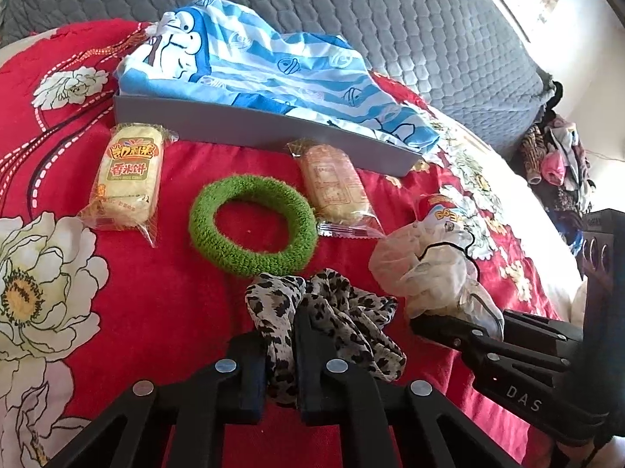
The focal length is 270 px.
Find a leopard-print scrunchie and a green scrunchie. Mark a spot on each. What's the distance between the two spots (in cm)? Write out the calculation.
Leopard-print scrunchie: pixel (352, 315), depth ≈ 12.3 cm
Green scrunchie: pixel (265, 191), depth ≈ 17.5 cm
Gap across the image ≈ 8.2 cm
Depth gap = 17.5 - 12.3 = 5.2 cm
Total distance = sqrt(gap across the image^2 + depth gap^2) = sqrt(8.2^2 + 5.2^2) = 9.7 cm
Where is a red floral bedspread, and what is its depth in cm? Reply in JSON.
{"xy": [59, 315], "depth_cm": 10.4}
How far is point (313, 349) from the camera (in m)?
0.089
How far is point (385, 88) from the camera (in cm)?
45.2
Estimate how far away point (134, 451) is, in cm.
4.2
